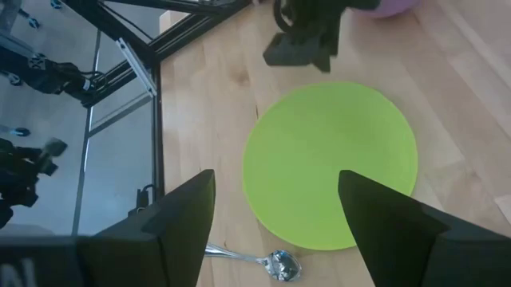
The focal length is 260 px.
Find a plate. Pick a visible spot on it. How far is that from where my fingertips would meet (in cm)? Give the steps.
Where the fingertips would meet: at (279, 188), depth ≈ 10.9 cm
Plate: at (331, 163), depth ≈ 37.8 cm
Ahead = object depth - fingertip depth = 37.8 - 10.9 = 26.9 cm
Right of the fingertips ≈ 10.2 cm
Down from the fingertips ≈ 0.9 cm
Straight-line distance = sqrt(ahead^2 + right^2 + down^2) = sqrt(26.9^2 + 10.2^2 + 0.9^2) = 28.8 cm
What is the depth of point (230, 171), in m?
0.458
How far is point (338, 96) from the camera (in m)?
0.404
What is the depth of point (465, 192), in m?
0.296
